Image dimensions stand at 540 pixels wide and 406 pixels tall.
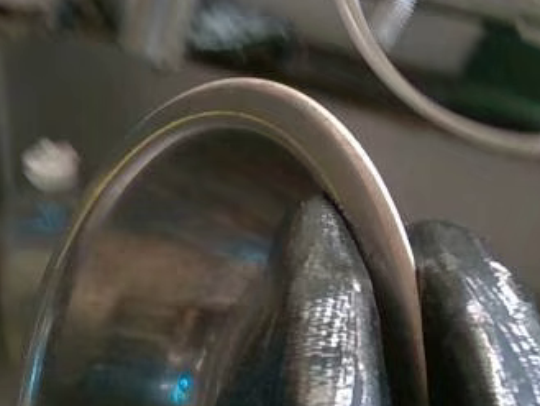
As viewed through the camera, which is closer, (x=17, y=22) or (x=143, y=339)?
(x=143, y=339)

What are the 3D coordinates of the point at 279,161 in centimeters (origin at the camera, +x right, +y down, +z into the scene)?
(0.2, -0.7, 11.6)

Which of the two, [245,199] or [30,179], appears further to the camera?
[30,179]

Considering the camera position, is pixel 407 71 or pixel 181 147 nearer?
pixel 181 147

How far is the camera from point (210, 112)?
12.7 centimetres

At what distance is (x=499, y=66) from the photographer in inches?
15.43

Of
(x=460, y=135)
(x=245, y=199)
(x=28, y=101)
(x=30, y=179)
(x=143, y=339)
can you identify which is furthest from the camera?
(x=28, y=101)

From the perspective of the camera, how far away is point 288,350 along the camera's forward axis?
0.061m

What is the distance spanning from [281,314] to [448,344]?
17 mm

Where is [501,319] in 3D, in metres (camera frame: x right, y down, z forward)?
(0.023, 0.012, 0.064)

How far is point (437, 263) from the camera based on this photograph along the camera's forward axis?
74 mm

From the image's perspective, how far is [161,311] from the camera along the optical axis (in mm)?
158

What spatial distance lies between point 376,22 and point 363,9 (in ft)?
0.103

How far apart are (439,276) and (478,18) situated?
0.340 metres

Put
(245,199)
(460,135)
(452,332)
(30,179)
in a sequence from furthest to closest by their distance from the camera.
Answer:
(30,179)
(460,135)
(245,199)
(452,332)

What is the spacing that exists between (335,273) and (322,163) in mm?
26

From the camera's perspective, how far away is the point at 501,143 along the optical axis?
359mm

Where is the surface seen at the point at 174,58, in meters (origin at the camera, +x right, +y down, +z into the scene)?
(-0.034, -0.051, 0.236)

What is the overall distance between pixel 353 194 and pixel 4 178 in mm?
486

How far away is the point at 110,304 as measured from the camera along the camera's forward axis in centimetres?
16.1

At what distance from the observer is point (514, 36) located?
392 millimetres

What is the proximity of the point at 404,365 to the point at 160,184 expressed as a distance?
90 mm

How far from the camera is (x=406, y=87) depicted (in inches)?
14.28
